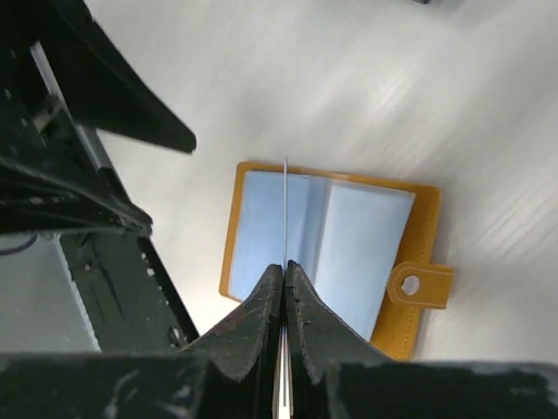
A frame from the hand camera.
Measured from the camera, point (255, 145) sits behind point (21, 13) by 124 mm.
Measured from the camera, point (184, 243) sits behind point (304, 128) by 76 mm.
The 3D distance between point (304, 128) and point (21, 13) comes to 170 mm.
The vector from point (255, 145) to point (502, 51) has a length of 175 mm.
The 3D distance between point (468, 276) and point (431, 115) comes to 91 mm.
The depth at point (468, 276) is 219 mm.
Point (431, 115) is at a depth of 238 mm.
The camera is separated from point (502, 51) by 216 mm.
